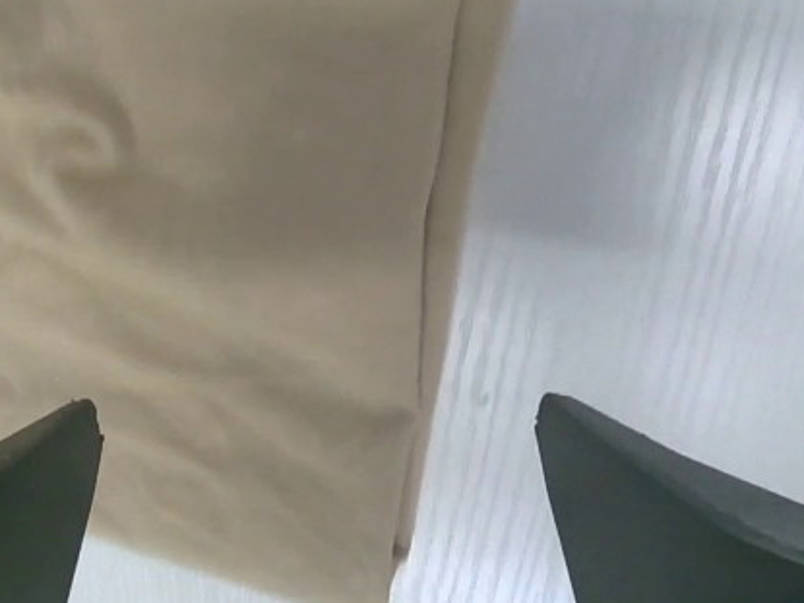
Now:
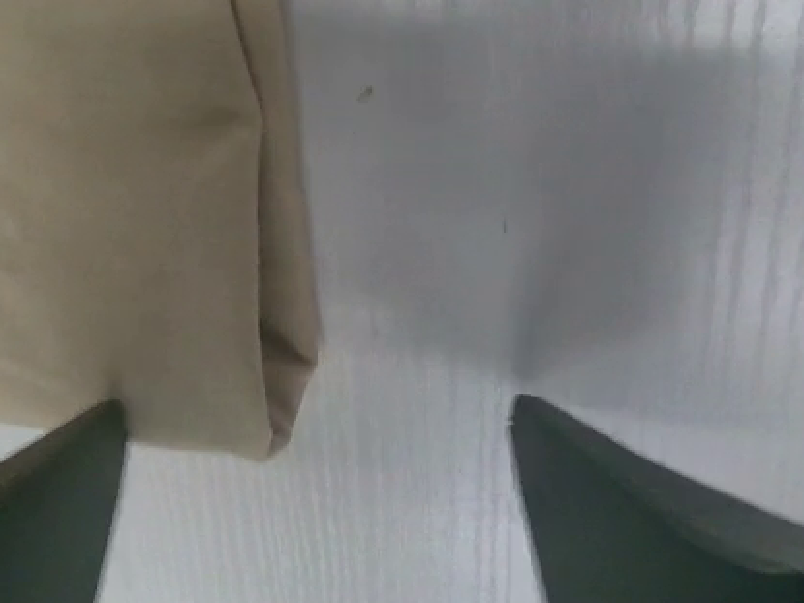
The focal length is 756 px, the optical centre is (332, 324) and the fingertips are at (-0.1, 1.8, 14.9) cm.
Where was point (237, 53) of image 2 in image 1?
[413, 362]
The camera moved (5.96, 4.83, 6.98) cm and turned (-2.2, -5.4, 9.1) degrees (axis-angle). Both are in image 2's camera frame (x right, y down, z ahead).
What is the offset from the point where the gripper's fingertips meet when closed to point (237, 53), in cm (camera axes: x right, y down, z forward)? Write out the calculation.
Same point in image 1: (413, 362)
Lens distortion: small
Without the rotation = (413, 362) rotated by (2.2, 5.4, -9.1) degrees = (488, 314)
Parallax in y = 314 - 53 = 261 px
Pixels from centre = 314 - 324 = -10 px
Depth = (focal length × move down - pixels from centre × move ahead) / parallax = (756 × 4.83 - (-10) × 6.98) / 261 = (3651.48 - (-69.8)) / 261 = 3721.28 / 261 = 14.3 cm
Right of the camera = (x - centre x) × depth / focal length = (237 - 332) × 14.3 / 756 = -1.8 cm
Down from the camera = (y - centre y) × depth / focal length = (53 - 324) × 14.3 / 756 = -5.1 cm
From the fingertips = (right, down, depth) - fingertips = (-1.8, -5.1, 14.3) - (-0.1, 1.8, 14.9) = (-1.7, -6.9, -0.6) cm
Between the fingers? no
